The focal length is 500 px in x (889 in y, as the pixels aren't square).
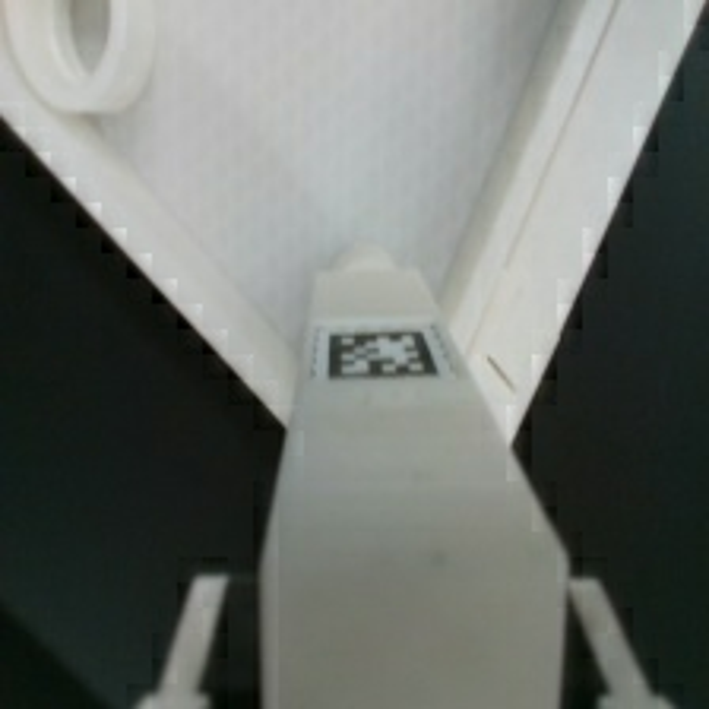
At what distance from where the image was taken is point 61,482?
0.616ft

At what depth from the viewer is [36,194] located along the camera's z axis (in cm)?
17.3

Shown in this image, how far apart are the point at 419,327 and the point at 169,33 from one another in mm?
111

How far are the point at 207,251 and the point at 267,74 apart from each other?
0.133ft

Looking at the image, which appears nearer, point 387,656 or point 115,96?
point 387,656

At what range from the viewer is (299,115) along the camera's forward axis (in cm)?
17.1

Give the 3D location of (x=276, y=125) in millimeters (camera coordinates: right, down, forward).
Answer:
(-28, -43, 171)

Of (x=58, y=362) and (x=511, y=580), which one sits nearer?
(x=511, y=580)

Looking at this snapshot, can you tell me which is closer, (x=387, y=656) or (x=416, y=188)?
(x=387, y=656)

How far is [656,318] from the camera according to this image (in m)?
0.18

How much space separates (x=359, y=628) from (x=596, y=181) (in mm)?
120

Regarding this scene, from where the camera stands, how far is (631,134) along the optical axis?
145mm

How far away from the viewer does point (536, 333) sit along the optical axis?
153 millimetres

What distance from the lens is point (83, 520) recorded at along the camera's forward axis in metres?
0.19

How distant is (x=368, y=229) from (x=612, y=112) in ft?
0.26

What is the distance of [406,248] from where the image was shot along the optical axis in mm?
178

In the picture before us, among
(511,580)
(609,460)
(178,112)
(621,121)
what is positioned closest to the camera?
(511,580)

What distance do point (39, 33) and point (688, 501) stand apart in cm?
24.3

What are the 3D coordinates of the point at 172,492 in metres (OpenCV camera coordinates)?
(-0.071, 0.030, 0.189)

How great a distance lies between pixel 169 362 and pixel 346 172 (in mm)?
75

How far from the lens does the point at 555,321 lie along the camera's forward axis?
0.15 m

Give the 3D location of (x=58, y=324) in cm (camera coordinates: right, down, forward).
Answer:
(-10.8, -0.5, 18.0)

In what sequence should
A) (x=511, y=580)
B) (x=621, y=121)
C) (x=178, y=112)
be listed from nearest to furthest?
(x=511, y=580) → (x=621, y=121) → (x=178, y=112)
